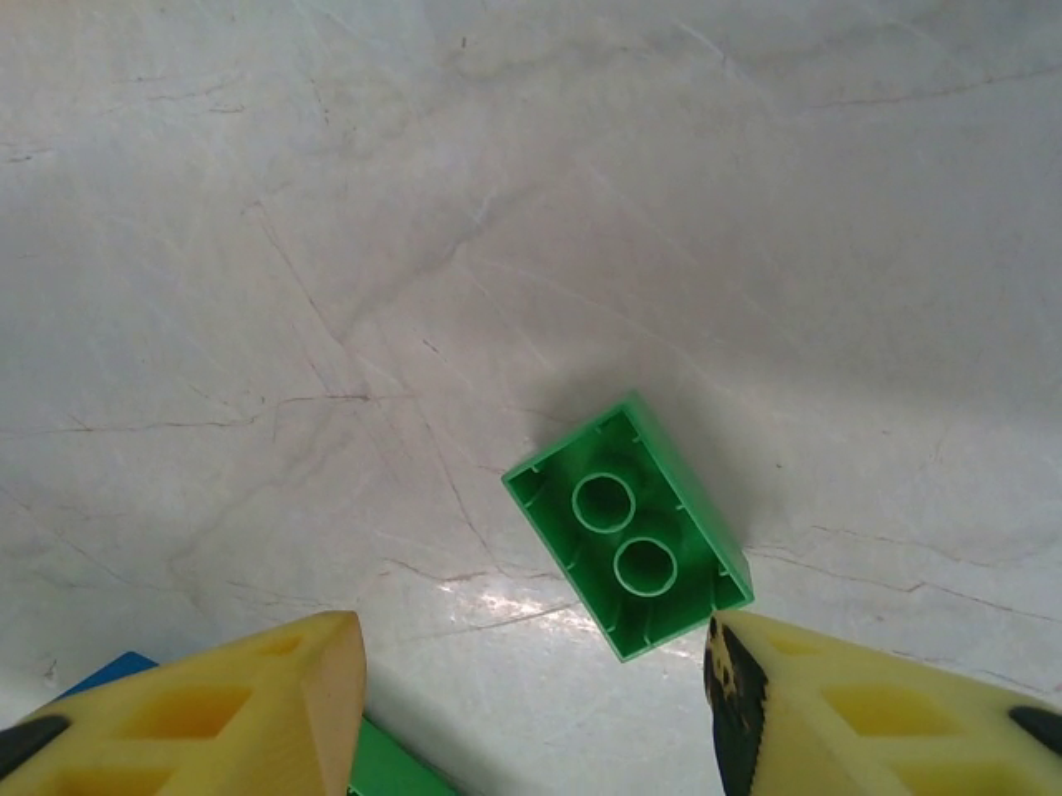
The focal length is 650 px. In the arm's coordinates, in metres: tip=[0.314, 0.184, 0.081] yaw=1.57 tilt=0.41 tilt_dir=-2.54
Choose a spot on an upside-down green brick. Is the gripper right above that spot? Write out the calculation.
Upside-down green brick: pixel (631, 528)
Spot straight below the gripper: (588, 534)
Offset right in the image ≈ 0.010 m
Offset up in the image ≈ 0.002 m
Image right, in the arm's axes = (cos(yaw), sin(yaw)) = (cos(1.57), sin(1.57)) = (0.001, 1.000)
Image up, in the arm's axes = (-sin(yaw), cos(yaw)) = (-1.000, 0.001)
Move = offset right × image right + offset up × image up = 0.010 × (0.001, 1.000) + 0.002 × (-1.000, 0.001) = (-0.002, 0.010) m
Target = tip + move = (0.314, 0.184) + (-0.002, 0.010) = (0.312, 0.194) m
Distance to move = √((-0.002)² + 0.010²) = 0.010 m
Lined up (within 0.02 m)? 0.010 < 0.02, so yes
